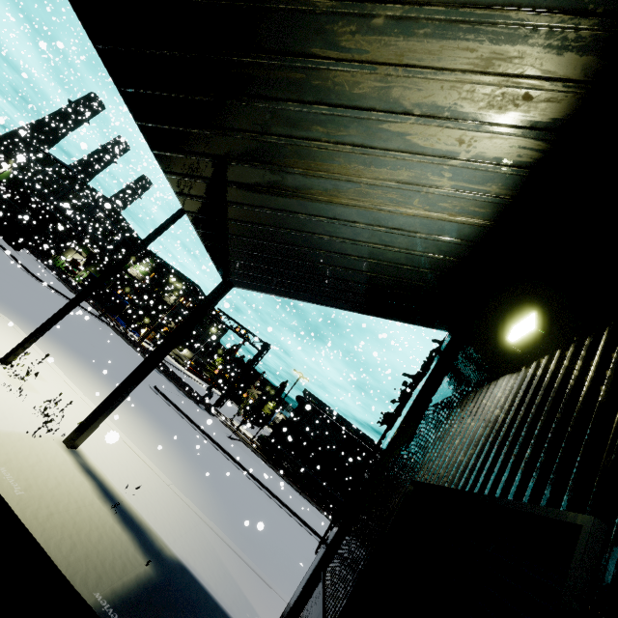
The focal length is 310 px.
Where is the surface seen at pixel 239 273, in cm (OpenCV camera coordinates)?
(-181, -92, 809)

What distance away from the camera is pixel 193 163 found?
5090 millimetres

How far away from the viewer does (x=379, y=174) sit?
4.39m

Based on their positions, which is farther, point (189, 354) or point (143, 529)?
point (189, 354)

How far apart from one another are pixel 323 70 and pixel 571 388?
149 inches

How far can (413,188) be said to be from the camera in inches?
175

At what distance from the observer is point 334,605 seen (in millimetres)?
3947

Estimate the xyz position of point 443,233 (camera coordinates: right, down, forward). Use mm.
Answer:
(2209, -1243, 5066)

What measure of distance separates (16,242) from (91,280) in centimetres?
1420

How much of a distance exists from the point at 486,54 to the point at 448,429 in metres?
4.14

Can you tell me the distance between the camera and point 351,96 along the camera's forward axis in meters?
3.56

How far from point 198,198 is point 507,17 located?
4.97m

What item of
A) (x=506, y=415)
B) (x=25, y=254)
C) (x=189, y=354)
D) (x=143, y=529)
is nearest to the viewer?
(x=506, y=415)

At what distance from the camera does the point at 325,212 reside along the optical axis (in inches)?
210

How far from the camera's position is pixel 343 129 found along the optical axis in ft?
12.9

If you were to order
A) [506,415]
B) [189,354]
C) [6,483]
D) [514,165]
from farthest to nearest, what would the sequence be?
[189,354], [6,483], [514,165], [506,415]

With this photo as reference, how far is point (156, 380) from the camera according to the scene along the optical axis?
26.4m

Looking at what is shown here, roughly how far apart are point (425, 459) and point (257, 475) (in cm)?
1885

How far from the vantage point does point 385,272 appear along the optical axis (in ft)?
21.1

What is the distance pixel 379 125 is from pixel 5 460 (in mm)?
7767

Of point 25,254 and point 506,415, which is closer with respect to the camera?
point 506,415

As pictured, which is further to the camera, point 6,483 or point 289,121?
point 6,483

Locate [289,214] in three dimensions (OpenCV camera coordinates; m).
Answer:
(-0.36, -1.71, 5.61)
